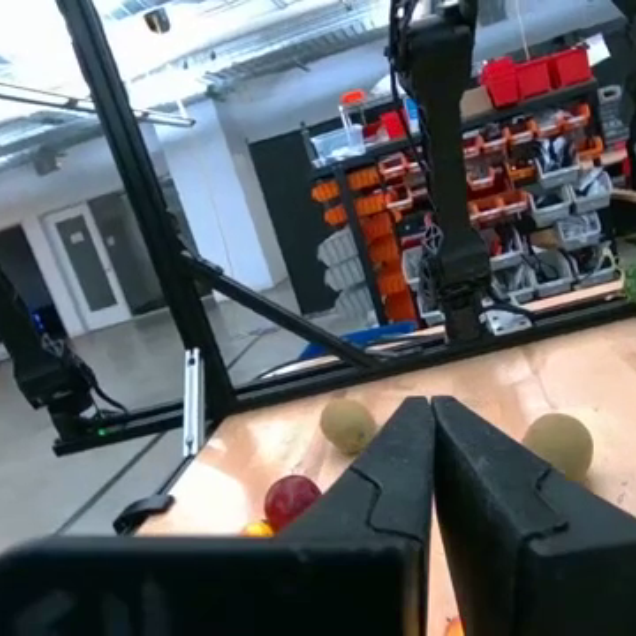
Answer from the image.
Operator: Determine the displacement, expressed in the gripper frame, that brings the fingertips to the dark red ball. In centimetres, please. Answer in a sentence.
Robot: Your fingertips get to the dark red ball if you move the hand 7.6cm to the left, 23.3cm down and 28.3cm forward.
